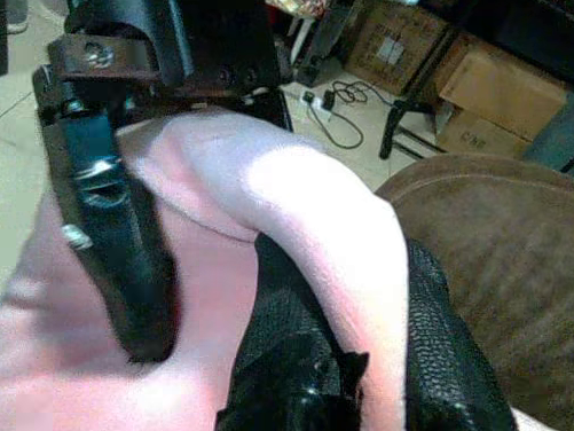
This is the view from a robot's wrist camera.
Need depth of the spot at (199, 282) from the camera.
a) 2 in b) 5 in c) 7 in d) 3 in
b)
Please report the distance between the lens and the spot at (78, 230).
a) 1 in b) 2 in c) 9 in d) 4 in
d)
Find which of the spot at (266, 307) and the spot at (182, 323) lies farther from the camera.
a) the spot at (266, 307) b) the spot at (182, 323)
b)
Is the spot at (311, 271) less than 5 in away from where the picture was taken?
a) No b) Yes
b)
